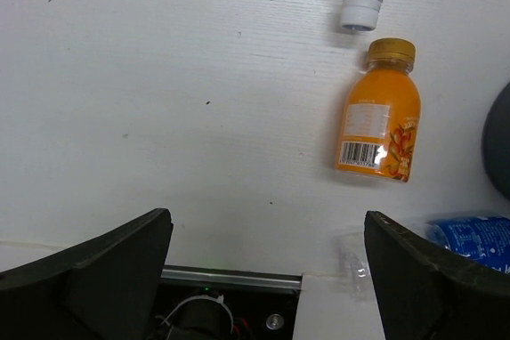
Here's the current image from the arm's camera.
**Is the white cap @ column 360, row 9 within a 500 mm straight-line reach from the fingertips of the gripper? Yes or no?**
yes

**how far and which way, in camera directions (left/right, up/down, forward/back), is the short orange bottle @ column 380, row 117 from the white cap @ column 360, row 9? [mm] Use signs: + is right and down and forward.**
[+16, +84, +3]

